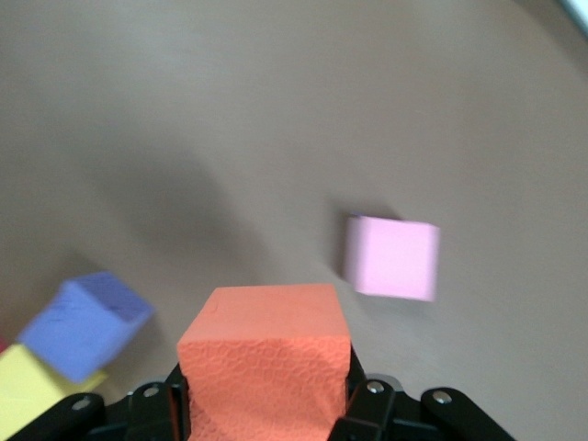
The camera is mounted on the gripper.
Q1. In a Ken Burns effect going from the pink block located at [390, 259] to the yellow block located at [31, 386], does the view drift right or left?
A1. Left

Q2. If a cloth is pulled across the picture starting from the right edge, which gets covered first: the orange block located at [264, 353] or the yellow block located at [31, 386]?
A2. The orange block

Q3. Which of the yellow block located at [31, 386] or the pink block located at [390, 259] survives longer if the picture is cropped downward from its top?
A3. The yellow block

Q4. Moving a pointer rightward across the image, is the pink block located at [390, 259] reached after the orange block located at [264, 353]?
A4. Yes

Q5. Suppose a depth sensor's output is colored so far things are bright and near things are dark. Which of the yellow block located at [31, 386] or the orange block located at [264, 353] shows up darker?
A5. The orange block

